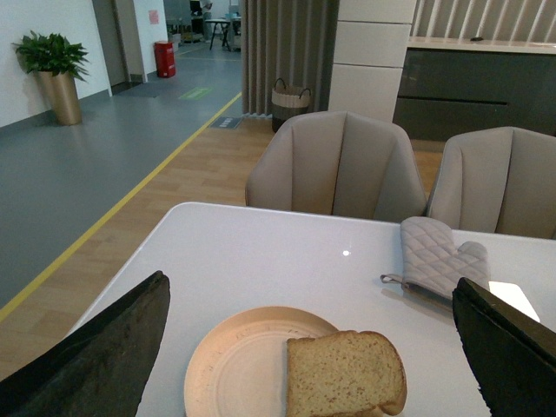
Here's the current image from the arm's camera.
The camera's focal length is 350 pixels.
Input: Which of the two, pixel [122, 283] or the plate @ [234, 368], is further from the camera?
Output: pixel [122, 283]
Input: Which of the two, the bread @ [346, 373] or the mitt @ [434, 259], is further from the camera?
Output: the mitt
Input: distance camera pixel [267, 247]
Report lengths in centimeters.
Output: 70.4 centimeters
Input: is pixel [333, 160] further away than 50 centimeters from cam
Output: yes
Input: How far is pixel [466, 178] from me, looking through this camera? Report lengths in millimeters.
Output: 861 millimeters
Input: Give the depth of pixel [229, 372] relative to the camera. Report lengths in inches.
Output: 17.8 inches
